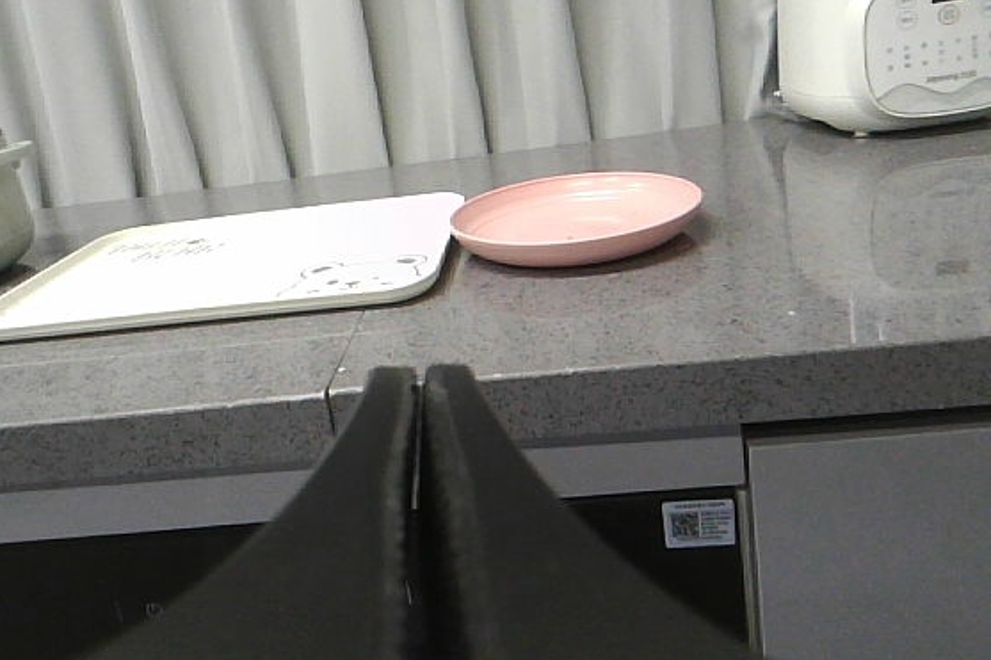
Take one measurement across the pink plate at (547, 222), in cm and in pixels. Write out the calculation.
Real size ~ 18.7 cm
Endpoints: (454, 233), (700, 205)
Apparent size = sqrt((700 - 454)**2 + (233 - 205)**2) = 248 px
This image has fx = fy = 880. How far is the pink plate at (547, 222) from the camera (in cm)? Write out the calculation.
Depth = focal length * real size / apparent size = 880 * 18.7 / 248 = 66.4 cm
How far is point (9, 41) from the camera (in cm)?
115.6
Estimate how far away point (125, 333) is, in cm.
64.6
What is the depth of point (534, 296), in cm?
58.9
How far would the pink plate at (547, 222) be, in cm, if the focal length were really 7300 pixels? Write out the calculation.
Depth = focal length * real size / apparent size = 7300 * 18.7 / 248 = 550.4 cm
